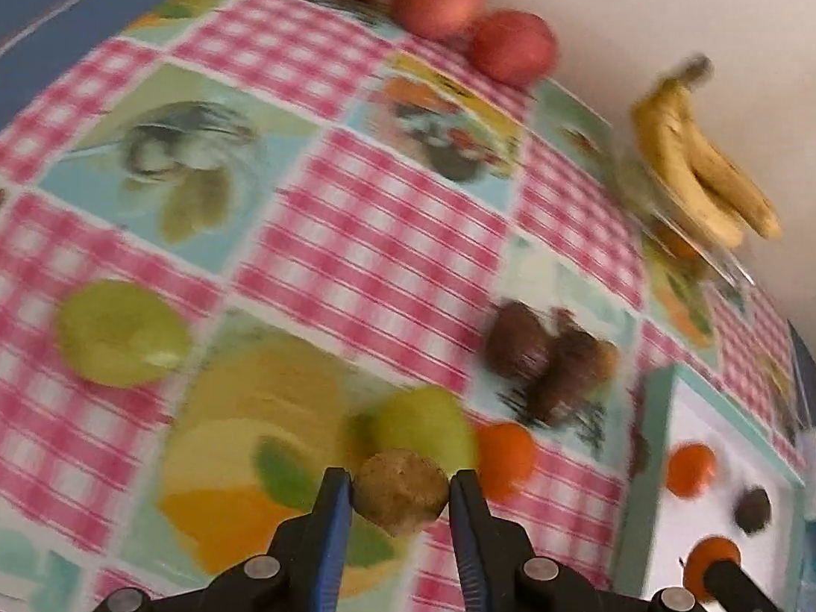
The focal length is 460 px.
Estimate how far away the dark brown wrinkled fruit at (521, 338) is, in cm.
23.3
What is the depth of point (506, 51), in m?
0.309
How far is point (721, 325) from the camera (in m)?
0.370
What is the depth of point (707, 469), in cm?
24.1
